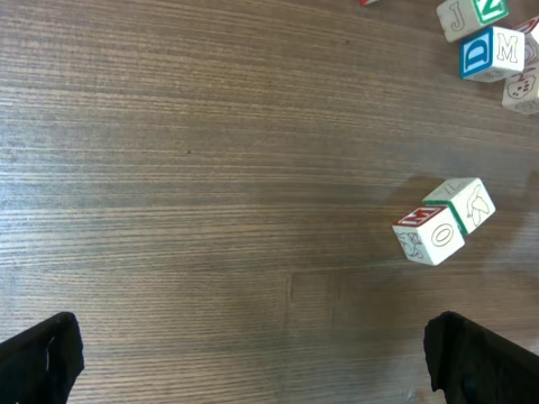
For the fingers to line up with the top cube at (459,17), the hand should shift 14.9 centimetres to the right.
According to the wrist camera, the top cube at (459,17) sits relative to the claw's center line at 7.8 centimetres up.
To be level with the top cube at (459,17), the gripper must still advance 23.2 centimetres.
